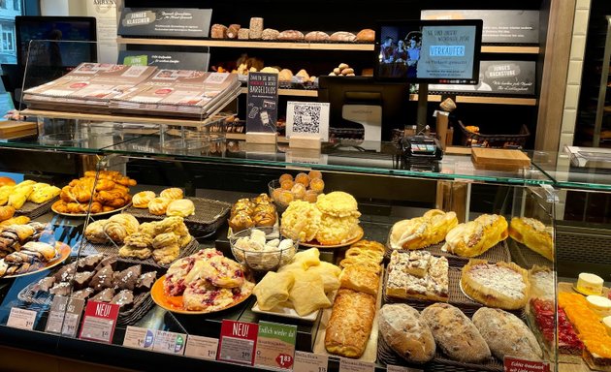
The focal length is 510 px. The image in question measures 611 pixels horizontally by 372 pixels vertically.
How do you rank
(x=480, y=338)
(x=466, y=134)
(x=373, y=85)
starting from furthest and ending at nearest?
(x=466, y=134) → (x=373, y=85) → (x=480, y=338)

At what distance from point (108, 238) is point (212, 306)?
627 mm

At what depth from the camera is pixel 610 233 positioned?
192 centimetres

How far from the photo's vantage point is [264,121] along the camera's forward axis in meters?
2.01

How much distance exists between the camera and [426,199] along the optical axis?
76.9 inches

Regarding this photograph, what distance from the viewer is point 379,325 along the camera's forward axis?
1.43 meters

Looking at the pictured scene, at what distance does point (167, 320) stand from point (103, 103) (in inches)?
35.2

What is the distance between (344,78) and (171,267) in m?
1.80

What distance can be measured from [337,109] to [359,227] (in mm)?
1393

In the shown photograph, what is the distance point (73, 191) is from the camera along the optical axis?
2160mm

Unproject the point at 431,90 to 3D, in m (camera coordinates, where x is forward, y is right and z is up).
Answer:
(4.53, 1.11, 0.85)

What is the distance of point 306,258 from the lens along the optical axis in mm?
1656

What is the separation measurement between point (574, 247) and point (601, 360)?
0.65 meters

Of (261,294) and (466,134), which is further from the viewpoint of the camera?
(466,134)

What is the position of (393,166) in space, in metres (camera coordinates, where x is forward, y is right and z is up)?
(1.66, 0.29, 0.06)

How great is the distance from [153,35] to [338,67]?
1.90m

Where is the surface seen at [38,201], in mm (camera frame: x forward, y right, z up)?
(2188, -1146, -64)

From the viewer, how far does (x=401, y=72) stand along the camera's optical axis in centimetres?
191

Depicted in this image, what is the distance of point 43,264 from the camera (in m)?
1.83

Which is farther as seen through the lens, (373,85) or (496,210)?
(373,85)

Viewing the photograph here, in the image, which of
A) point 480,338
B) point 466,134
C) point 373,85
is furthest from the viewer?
point 466,134

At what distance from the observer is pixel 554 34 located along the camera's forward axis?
13.5ft

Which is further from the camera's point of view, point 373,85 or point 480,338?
point 373,85
